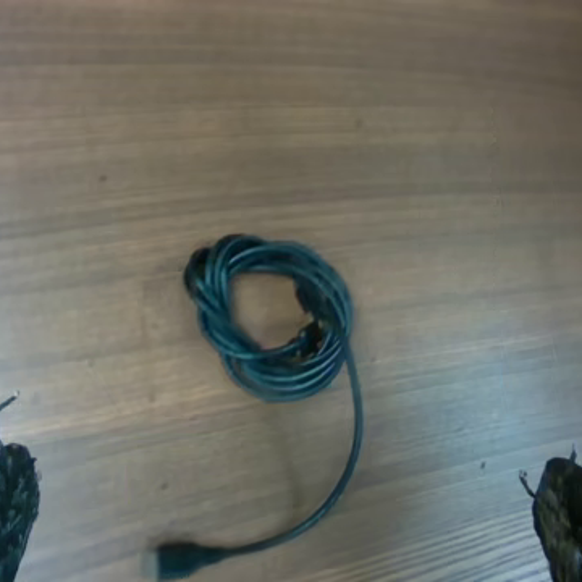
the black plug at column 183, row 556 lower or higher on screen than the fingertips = lower
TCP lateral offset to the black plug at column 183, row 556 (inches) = left: 2.9
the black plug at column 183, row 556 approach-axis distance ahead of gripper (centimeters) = 16.4
